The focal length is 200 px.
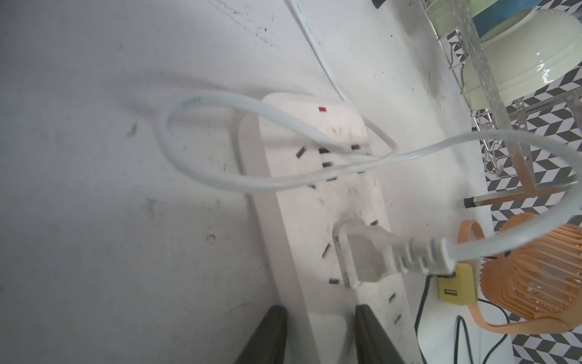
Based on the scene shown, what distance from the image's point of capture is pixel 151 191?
76mm

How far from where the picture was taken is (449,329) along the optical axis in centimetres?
23.9

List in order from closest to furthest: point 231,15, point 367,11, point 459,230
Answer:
point 231,15
point 367,11
point 459,230

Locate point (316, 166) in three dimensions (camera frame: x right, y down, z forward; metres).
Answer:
(0.009, -0.011, 0.108)

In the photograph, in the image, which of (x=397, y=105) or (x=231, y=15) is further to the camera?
(x=397, y=105)

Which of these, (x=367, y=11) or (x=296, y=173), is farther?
(x=367, y=11)

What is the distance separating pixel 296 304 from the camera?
3.65 inches

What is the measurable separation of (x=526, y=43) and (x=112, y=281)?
39.2cm

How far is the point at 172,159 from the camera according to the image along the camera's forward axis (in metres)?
0.079

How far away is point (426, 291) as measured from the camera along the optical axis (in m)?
0.212

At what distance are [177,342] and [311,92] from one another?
14.2cm

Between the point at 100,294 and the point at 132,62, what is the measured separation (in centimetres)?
7.8

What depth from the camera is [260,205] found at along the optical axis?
0.320 ft

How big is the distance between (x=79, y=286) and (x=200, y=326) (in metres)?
0.041

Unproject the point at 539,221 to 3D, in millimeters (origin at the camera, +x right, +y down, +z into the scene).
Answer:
(89, 11, 75)

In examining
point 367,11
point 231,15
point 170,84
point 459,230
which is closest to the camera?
point 170,84

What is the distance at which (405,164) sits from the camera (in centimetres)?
22.4

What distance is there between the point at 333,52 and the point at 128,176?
0.164m

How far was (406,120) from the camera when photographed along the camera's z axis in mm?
245

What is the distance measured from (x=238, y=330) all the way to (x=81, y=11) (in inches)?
5.01

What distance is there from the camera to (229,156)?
0.315 ft

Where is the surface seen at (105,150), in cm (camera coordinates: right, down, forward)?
(-6.6, -1.2, 6.9)
